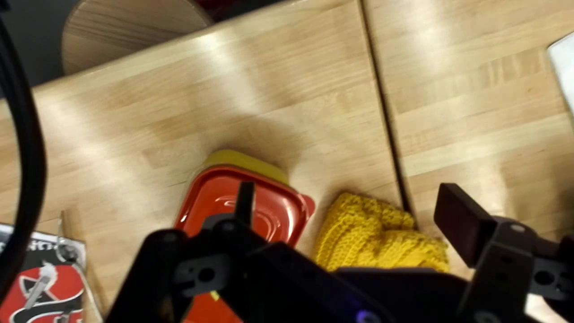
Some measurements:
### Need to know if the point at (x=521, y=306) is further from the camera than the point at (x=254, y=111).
no

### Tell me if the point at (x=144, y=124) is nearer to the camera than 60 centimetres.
yes

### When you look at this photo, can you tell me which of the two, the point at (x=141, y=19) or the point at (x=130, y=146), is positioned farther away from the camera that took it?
The point at (x=141, y=19), I'd say.

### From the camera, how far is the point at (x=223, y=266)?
Its depth is about 11.3 centimetres.

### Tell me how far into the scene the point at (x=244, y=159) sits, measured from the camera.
34.0 centimetres.

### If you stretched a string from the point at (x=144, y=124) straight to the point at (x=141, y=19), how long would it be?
Estimated: 38.7 centimetres.

